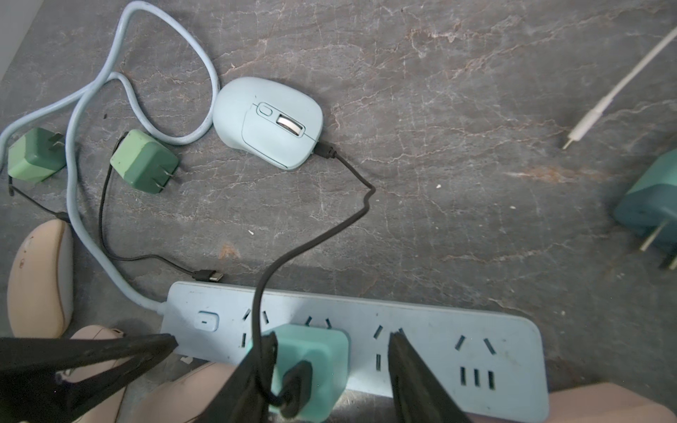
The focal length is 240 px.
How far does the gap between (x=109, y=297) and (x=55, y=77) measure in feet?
1.038

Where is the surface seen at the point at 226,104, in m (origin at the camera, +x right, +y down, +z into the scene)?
(-0.083, -0.078, 0.188)

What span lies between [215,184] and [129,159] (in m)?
0.078

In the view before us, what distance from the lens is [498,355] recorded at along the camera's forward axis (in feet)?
0.388

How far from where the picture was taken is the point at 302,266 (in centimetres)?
18.1

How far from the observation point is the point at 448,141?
0.175m

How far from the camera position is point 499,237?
0.153 m

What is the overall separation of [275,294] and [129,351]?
89 millimetres

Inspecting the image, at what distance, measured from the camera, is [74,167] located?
0.267m

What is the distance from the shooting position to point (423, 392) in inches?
2.54

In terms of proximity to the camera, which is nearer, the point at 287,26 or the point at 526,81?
the point at 526,81

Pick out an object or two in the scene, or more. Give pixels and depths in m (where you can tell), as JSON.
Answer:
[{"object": "looping pale blue cord", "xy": [121, 78]}, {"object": "light blue wireless mouse", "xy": [268, 121], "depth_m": 0.178}, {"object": "teal adapter", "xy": [330, 358], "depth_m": 0.097}, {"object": "blue power strip", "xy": [439, 329], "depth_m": 0.127}]

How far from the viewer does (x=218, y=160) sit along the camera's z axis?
0.223m

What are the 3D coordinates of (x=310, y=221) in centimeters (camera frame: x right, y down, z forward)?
(-1.7, 0.8, 18.8)

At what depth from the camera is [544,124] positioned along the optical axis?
0.162 metres

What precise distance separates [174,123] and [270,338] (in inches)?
9.84

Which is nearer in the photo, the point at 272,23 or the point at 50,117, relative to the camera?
the point at 272,23

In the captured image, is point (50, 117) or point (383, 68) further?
point (50, 117)
